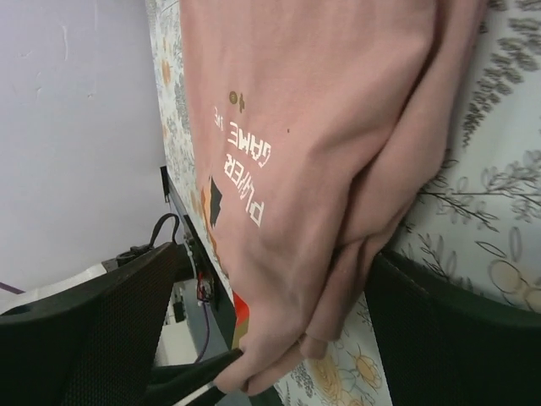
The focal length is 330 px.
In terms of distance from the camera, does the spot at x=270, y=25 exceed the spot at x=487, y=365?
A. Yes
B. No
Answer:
A
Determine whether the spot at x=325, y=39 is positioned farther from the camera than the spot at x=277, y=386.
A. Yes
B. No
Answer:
B
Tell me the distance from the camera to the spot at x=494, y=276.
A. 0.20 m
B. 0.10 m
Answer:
B
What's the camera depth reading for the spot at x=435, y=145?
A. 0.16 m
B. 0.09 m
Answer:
B
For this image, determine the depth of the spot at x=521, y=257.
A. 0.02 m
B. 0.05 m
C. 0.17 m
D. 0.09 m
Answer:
D
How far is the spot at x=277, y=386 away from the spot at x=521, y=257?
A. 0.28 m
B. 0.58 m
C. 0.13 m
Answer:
A
